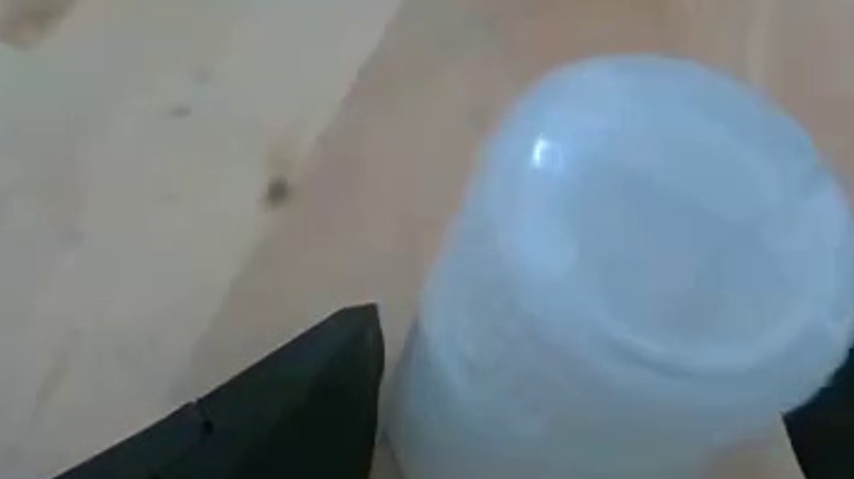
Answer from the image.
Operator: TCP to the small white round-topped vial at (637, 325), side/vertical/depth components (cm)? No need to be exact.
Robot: 0 to the right; 2 up; 4 back
